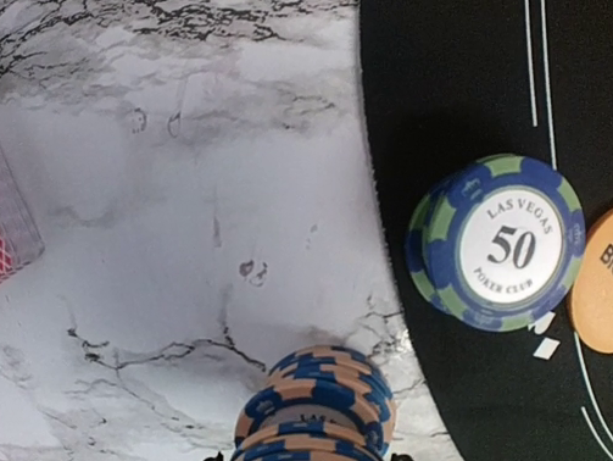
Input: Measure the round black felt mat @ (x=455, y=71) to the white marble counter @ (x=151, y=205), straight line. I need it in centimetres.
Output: 8.6 cm
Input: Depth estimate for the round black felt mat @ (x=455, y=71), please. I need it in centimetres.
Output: 9.4 cm
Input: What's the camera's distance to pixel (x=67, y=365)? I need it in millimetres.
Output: 117 mm
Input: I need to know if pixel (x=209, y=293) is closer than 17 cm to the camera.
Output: Yes
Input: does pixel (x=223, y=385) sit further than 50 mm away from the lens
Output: Yes
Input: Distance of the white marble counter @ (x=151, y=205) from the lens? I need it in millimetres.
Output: 105 mm
